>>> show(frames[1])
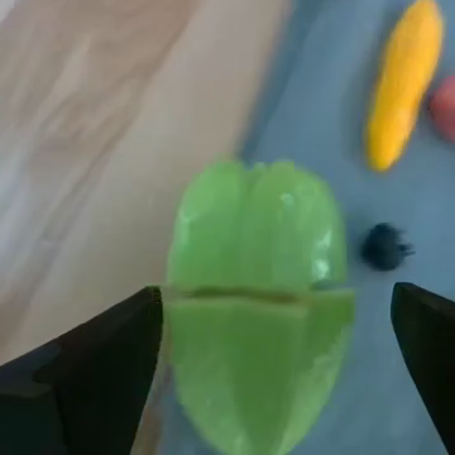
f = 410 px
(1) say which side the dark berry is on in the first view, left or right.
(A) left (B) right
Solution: (B)
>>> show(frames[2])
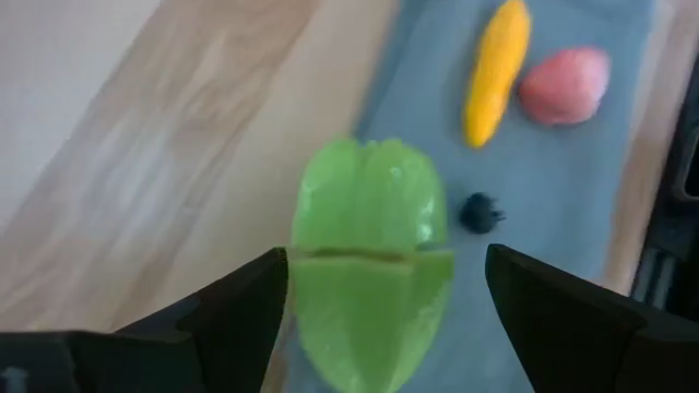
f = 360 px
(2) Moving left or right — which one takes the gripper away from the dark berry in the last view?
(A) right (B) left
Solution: (B)
